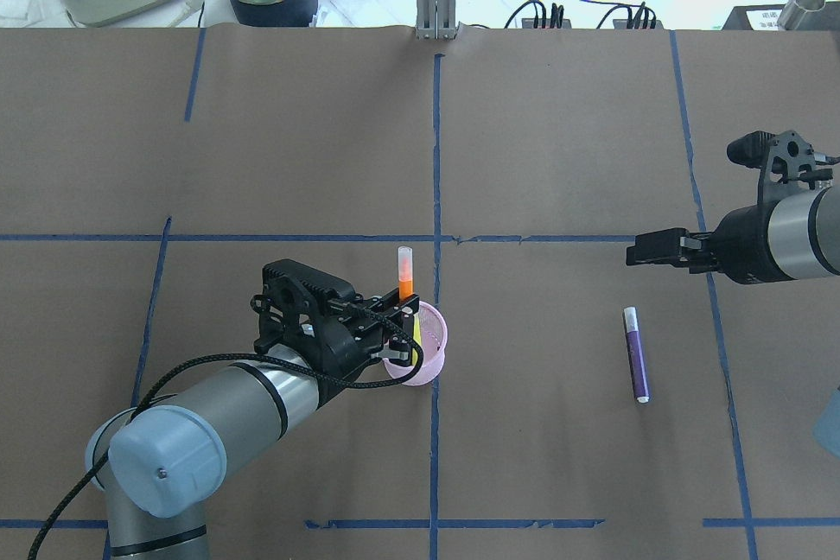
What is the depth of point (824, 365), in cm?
83.1
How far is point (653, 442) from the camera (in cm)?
79.5
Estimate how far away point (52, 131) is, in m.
0.96
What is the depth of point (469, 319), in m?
0.85
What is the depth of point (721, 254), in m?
0.57
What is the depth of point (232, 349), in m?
0.83
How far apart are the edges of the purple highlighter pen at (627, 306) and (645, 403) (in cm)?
13.8
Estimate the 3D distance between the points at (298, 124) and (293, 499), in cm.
57.8
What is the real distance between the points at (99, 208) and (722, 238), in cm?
85.8
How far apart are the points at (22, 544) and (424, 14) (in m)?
0.94
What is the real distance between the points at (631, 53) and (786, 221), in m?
0.63
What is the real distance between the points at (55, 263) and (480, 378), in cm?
63.5
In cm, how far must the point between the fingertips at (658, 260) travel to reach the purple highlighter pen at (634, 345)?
16.8
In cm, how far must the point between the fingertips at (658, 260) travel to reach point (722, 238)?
13.3
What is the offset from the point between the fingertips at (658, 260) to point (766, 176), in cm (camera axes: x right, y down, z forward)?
4.1, -6.2, -16.2
